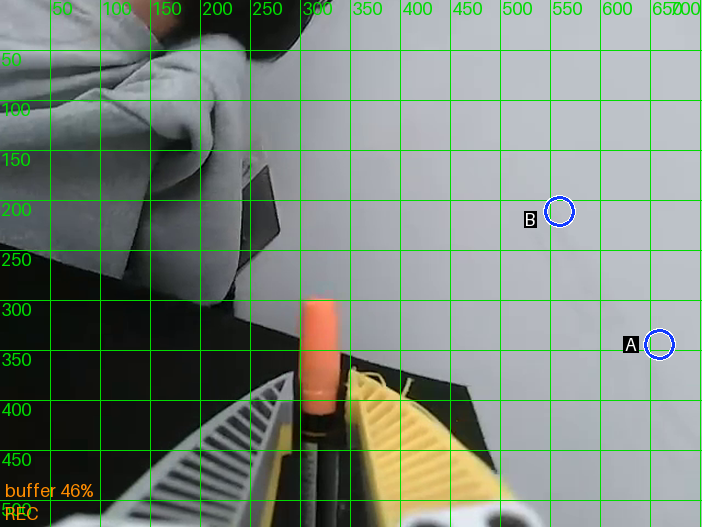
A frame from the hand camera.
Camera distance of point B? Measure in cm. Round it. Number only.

65

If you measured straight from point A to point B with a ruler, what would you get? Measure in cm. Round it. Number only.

20

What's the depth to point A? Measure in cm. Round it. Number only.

53

